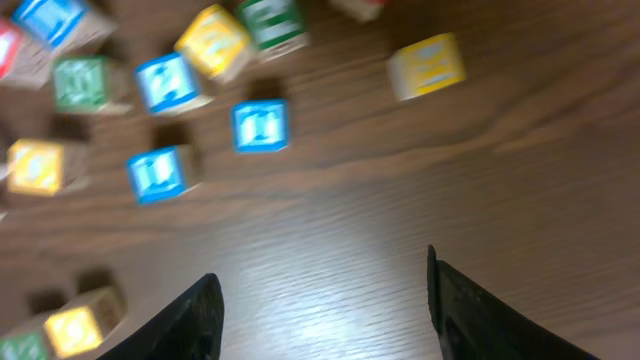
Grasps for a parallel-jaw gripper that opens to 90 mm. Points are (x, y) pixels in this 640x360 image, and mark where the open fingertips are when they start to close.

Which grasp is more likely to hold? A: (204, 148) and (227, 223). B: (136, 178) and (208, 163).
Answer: B

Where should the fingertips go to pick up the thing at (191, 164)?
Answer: [[166, 208], [179, 131]]

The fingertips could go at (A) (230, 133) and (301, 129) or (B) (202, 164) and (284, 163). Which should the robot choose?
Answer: A

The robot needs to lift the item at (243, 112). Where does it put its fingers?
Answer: [[226, 128], [305, 124]]

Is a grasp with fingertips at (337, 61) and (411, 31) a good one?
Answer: No

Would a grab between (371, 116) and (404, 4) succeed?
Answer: No

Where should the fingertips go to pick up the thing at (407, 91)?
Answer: [[374, 86], [461, 55]]

